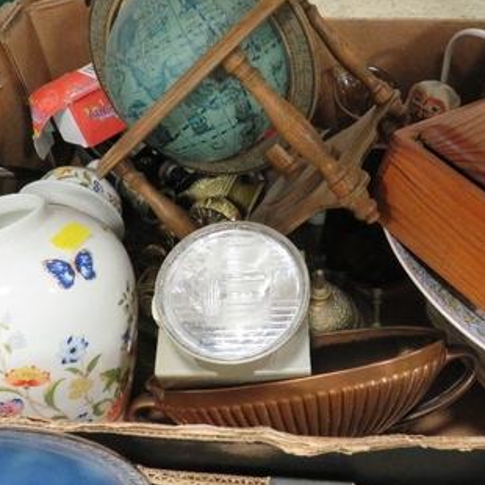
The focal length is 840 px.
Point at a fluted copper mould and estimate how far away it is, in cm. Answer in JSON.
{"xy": [332, 391], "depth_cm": 63.3}
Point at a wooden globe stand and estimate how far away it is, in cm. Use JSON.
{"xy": [304, 144], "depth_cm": 65.7}
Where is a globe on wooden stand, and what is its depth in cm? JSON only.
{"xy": [227, 79], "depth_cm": 67.3}
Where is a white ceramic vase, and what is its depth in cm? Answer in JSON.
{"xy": [17, 313], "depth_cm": 63.5}
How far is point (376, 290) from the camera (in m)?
0.855
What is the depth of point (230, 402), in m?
0.651
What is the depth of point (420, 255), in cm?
71.6
